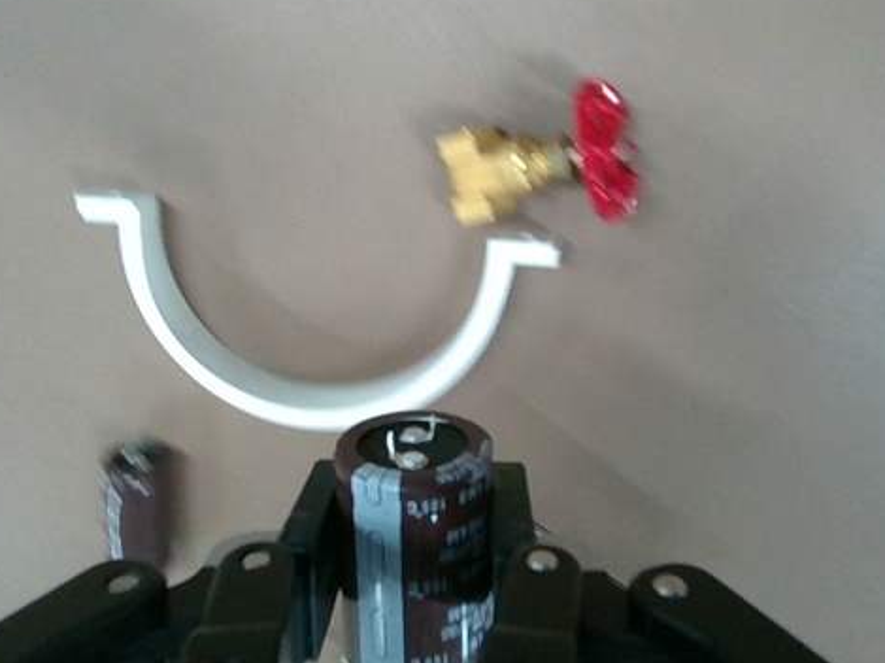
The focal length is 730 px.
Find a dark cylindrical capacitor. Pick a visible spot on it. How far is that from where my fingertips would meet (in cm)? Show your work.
Where the fingertips would meet: at (416, 528), depth ≈ 16.4 cm
Dark cylindrical capacitor: at (140, 469), depth ≈ 33.6 cm
Forward = object depth - fingertip depth = 33.6 - 16.4 = 17.2 cm
Right of the fingertips ≈ -13.8 cm
Down from the fingertips ≈ 3.8 cm
Total distance = sqrt(forward^2 + right^2 + down^2) = sqrt(17.2^2 + (-13.8)^2 + 3.8^2) = 22.4 cm
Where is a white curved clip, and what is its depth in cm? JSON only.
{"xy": [291, 403], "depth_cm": 31.8}
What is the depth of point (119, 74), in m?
0.308
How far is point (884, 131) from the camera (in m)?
0.282
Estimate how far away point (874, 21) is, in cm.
27.2
